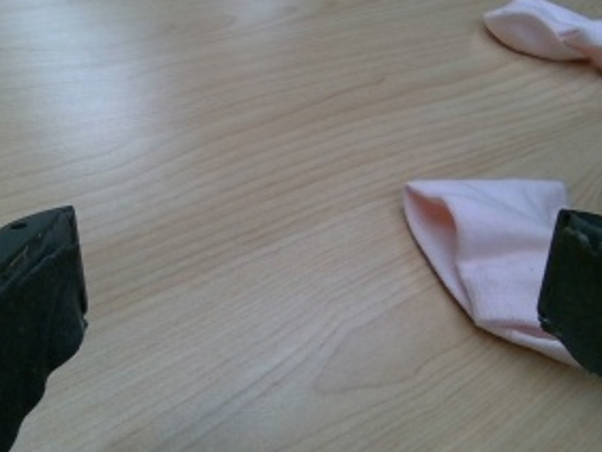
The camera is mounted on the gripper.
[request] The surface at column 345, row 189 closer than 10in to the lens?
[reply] Yes
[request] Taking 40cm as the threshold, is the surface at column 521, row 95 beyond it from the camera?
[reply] No
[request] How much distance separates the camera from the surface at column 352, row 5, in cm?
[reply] It's about 34.6cm away.
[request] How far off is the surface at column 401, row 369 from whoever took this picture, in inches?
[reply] 6.0in or so.
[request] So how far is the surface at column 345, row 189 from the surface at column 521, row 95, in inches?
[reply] Straight line: 6.6in.
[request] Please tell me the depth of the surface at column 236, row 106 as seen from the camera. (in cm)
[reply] 23.0cm or so.
